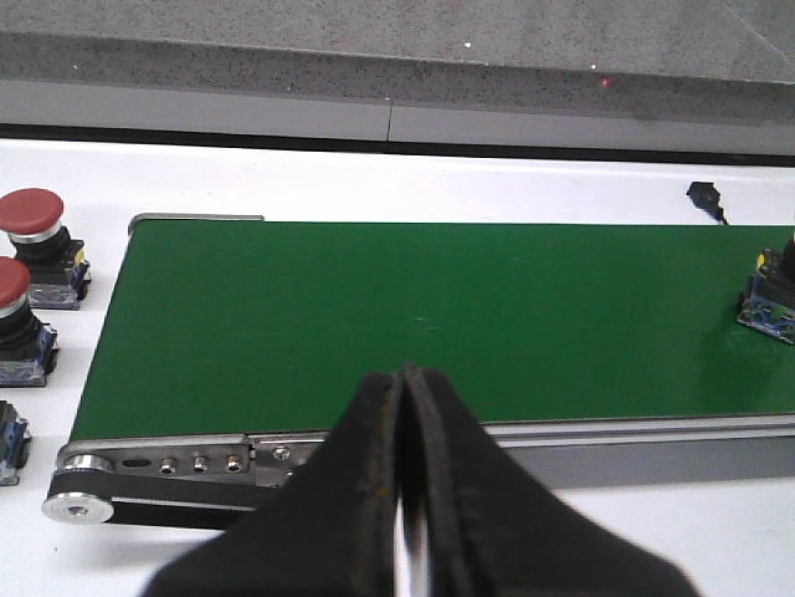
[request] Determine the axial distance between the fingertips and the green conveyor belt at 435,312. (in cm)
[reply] 22 cm
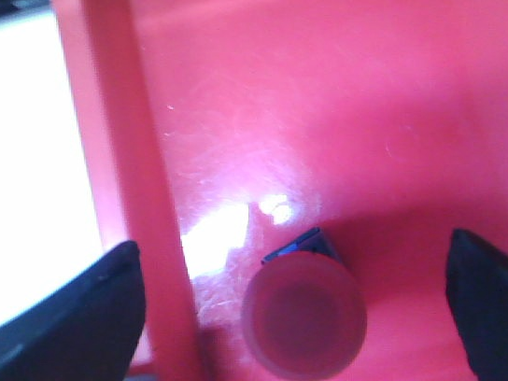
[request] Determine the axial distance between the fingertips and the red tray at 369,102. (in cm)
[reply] 11 cm
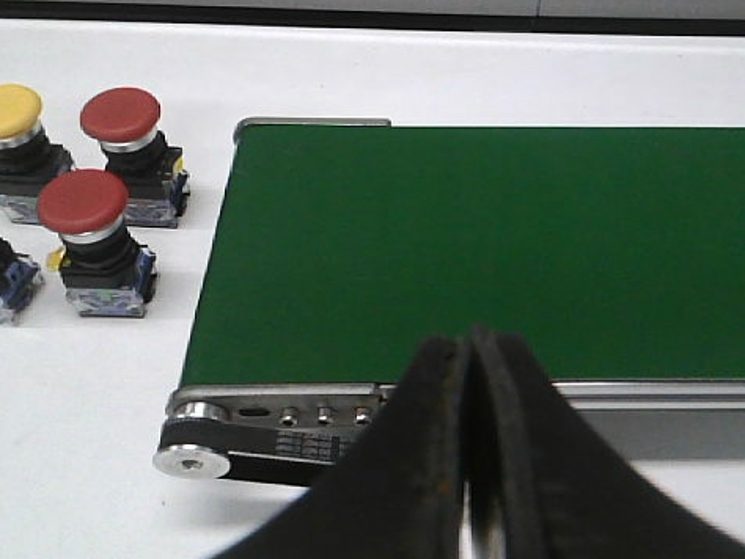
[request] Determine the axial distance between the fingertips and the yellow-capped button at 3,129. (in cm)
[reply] 28 cm
